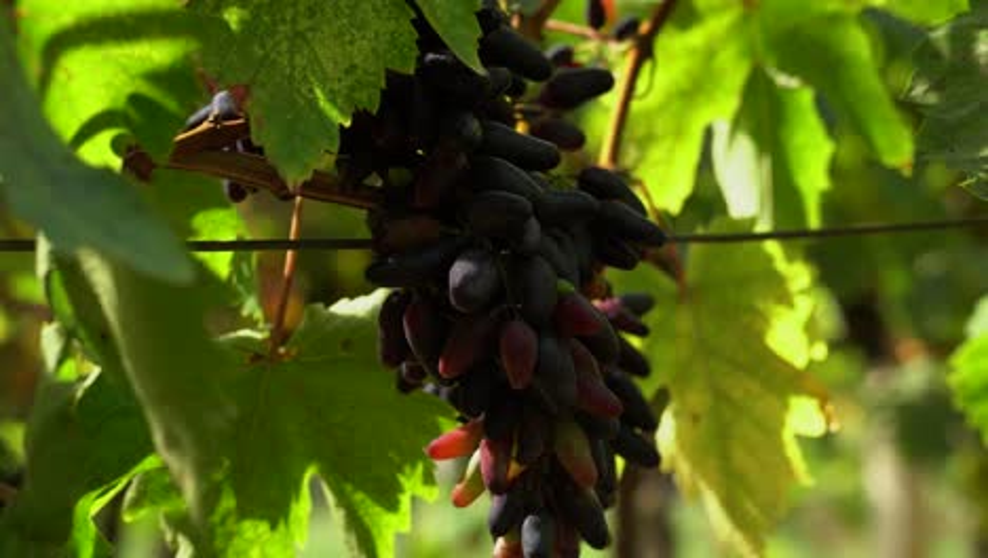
<question>what length is the grape stem located at (245, 165)
Use mm. Tell me briefly.</question>
<answer>Probably 89 mm.</answer>
<question>Can you estimate how far the grape stem located at (245, 165) is from the dark purple grape located at (518, 149)? Use mm. Tell me briefly.</question>
<answer>98 mm or so.</answer>
<question>longest dimension the elongated grape located at (414, 265)
Use mm. Tell me briefly.</question>
<answer>Around 34 mm, longest side.</answer>
<question>Estimate the distance between the camera and the elongated grape located at (414, 265). Use mm. Tell me briefly.</question>
<answer>Roughly 817 mm.</answer>
